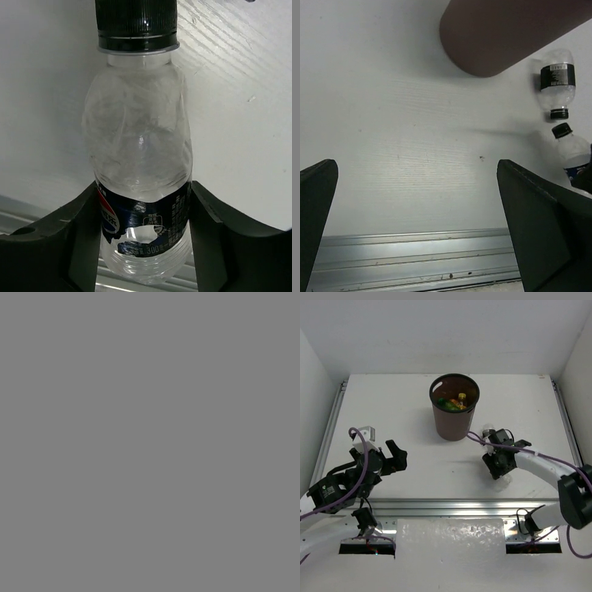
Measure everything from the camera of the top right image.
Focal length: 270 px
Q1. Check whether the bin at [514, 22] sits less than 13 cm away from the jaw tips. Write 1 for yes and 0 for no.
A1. 0

